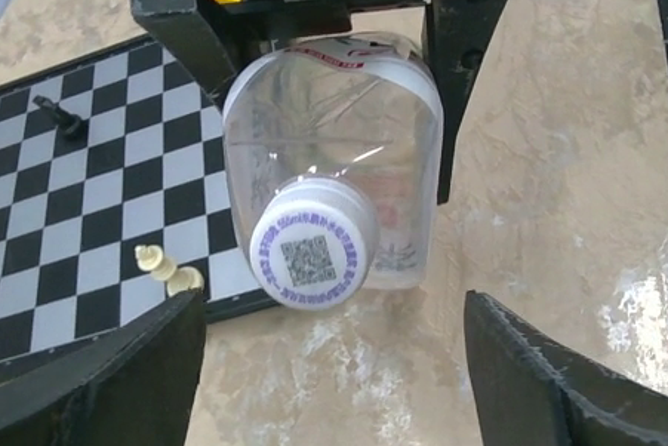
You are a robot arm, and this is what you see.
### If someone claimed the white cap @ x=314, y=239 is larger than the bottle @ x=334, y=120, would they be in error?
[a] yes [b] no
a

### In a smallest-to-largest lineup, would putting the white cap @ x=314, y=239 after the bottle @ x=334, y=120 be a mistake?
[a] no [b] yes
b

